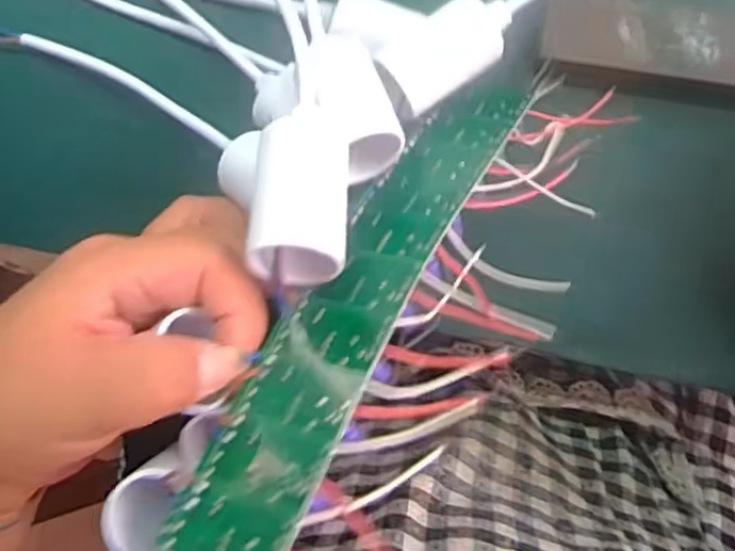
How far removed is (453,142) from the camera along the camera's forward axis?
0.868ft

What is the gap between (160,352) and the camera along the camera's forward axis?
0.20 meters

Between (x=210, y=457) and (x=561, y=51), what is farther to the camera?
(x=561, y=51)

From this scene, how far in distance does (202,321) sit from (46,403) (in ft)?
0.16

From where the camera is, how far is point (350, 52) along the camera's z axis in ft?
0.83

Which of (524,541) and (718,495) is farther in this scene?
(718,495)

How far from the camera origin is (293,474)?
189mm

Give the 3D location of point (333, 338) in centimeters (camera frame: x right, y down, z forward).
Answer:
(-1.0, 1.8, 21.2)

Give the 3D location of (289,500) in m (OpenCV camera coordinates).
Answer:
(-0.020, 0.058, 0.184)

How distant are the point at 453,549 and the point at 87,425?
0.460ft

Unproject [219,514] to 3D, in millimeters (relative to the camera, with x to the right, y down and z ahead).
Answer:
(-39, 63, 190)

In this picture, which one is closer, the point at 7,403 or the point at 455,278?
the point at 7,403

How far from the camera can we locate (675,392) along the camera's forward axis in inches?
17.20

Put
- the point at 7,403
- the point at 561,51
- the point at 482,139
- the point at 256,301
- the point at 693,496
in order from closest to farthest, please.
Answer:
the point at 7,403 < the point at 256,301 < the point at 482,139 < the point at 561,51 < the point at 693,496

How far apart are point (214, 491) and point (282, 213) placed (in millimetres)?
80

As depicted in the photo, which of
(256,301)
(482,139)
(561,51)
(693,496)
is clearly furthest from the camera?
(693,496)

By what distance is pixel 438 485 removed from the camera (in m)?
0.30

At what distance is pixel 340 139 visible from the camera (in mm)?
225

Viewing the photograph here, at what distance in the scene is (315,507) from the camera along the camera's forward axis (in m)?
0.18

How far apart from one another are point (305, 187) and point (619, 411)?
0.23 m

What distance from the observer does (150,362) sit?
0.666 ft

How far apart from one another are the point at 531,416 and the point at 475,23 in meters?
0.20

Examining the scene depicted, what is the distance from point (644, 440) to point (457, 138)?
0.725ft
